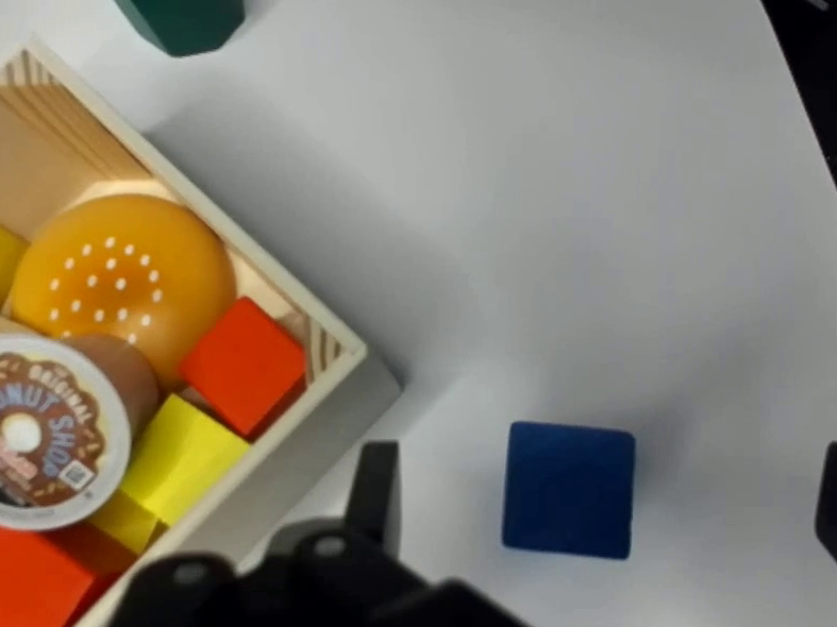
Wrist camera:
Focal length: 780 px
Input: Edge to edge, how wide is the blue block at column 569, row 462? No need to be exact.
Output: Maybe 29 mm.
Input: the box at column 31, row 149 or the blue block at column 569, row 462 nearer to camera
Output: The blue block is closer.
